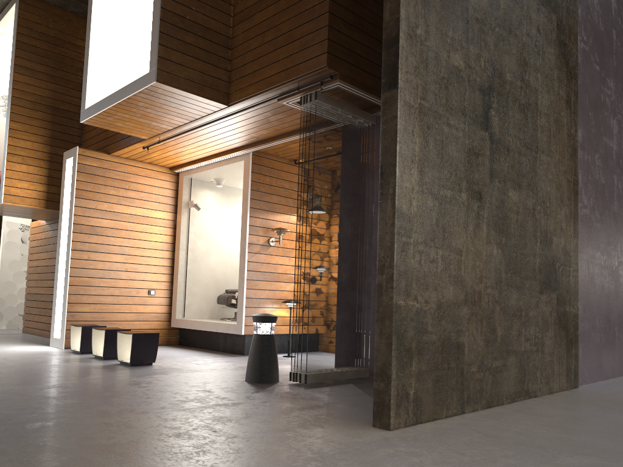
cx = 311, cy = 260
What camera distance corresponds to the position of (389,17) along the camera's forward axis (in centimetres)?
384

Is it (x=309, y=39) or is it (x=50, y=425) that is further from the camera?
(x=309, y=39)

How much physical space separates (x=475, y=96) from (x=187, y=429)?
3.41 metres

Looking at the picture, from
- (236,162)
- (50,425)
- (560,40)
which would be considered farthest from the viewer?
(236,162)

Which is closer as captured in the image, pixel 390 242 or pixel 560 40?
pixel 390 242

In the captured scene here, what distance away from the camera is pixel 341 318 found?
5688mm

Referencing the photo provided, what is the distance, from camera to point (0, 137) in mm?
9899

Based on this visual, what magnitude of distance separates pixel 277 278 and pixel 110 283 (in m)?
2.68

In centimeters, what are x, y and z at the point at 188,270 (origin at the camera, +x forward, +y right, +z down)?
(934, -213, 18)

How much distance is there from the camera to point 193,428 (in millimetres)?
3419

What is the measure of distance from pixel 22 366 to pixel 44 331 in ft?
14.3

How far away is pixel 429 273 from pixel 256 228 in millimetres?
4485

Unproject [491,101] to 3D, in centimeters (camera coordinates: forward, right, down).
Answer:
(467, 156, -138)

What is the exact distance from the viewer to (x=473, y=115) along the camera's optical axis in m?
4.44

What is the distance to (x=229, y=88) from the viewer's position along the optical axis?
20.6 ft

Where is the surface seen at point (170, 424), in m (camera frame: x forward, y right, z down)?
(3.51, -0.92, 1.07)

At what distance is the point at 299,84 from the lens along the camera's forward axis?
18.2ft

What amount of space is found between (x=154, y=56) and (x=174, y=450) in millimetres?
4298

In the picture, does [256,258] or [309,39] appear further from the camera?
[256,258]

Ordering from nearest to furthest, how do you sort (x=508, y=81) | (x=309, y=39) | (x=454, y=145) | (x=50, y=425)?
1. (x=50, y=425)
2. (x=454, y=145)
3. (x=508, y=81)
4. (x=309, y=39)

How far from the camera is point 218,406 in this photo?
13.7 ft

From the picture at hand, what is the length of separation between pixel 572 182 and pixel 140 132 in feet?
18.0

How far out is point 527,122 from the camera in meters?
5.17
